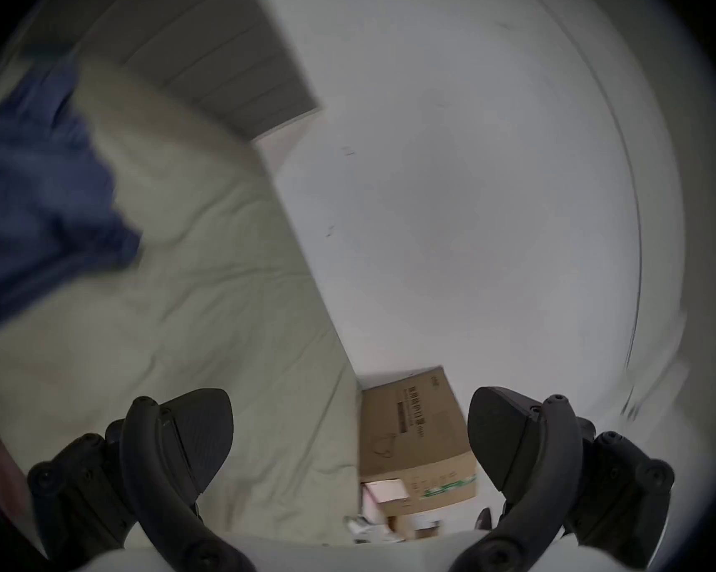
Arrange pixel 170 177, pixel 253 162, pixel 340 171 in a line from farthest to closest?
pixel 340 171, pixel 253 162, pixel 170 177

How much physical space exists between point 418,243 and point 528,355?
3.328 feet

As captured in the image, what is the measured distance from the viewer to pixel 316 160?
3.272 ft

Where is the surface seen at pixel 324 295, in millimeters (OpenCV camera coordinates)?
(-163, 49, 1159)

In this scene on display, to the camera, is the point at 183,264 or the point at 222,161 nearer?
the point at 183,264

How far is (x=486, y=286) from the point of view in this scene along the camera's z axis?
1119 millimetres

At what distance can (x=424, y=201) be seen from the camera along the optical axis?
1.03m

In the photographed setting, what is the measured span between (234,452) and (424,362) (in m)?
1.11

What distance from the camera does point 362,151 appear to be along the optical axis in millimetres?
982

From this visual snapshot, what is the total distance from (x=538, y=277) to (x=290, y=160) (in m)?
1.45

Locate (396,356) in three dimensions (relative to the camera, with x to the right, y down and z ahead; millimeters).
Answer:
(210, 384, 1241)

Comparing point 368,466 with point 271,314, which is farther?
point 368,466

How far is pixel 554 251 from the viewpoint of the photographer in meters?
1.04

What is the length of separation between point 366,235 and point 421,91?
2.656ft

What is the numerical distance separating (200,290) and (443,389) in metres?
1.21

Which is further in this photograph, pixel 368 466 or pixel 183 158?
pixel 368 466

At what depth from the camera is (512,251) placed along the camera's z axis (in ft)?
3.49

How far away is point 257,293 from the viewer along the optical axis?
0.59m

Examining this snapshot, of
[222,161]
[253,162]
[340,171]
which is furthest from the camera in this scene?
[340,171]

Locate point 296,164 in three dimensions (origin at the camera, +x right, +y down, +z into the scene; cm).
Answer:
(-29.0, -57.8, 100.1)

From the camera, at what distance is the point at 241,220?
607mm

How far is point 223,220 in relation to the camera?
516 mm

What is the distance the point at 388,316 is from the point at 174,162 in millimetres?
1073
